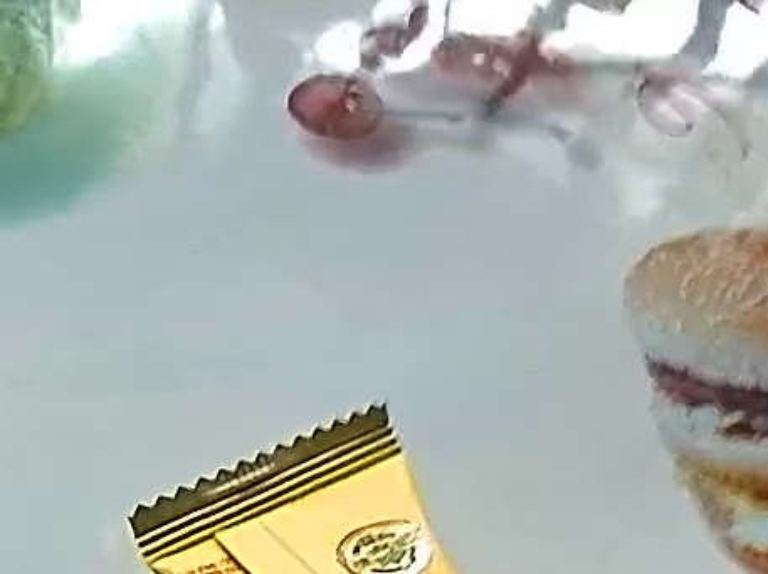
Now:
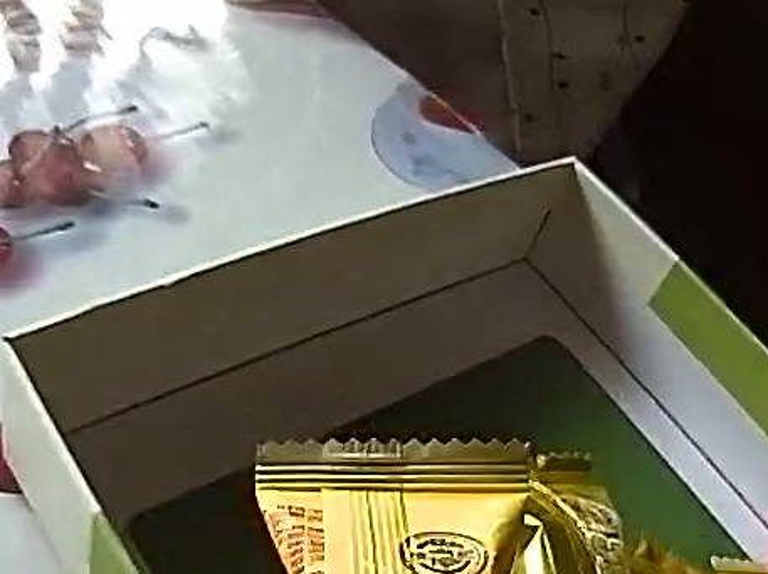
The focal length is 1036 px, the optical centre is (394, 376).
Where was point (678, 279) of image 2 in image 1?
out of view
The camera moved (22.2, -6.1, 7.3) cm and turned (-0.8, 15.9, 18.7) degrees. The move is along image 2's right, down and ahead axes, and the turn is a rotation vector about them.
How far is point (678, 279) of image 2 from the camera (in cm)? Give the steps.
Match in image 1: out of view, so can't triangulate
Estimated depth ≈ 23.3 cm
